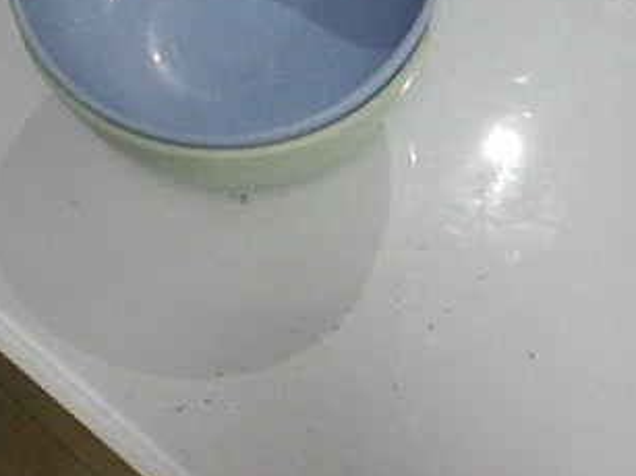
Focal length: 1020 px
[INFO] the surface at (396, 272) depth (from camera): 35.0 cm
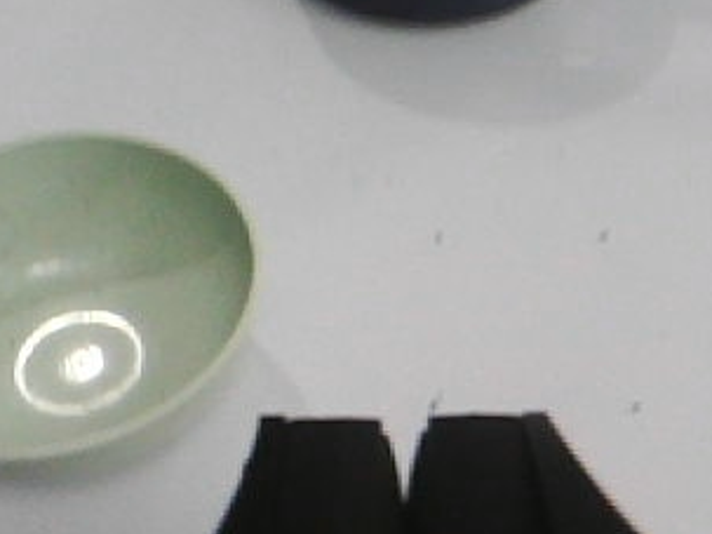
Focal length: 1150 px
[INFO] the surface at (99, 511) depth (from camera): 39.6 cm
